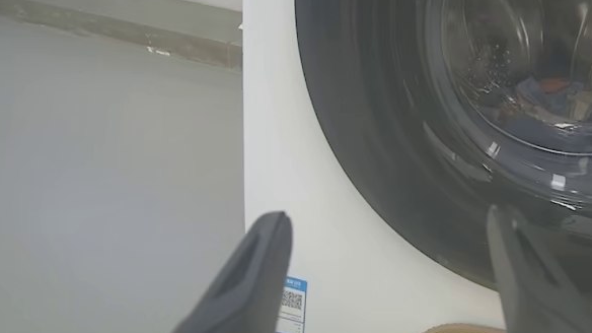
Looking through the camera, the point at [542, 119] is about 0.397 m away.
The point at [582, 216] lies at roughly 0.394 m from the camera.
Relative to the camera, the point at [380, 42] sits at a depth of 0.386 m.
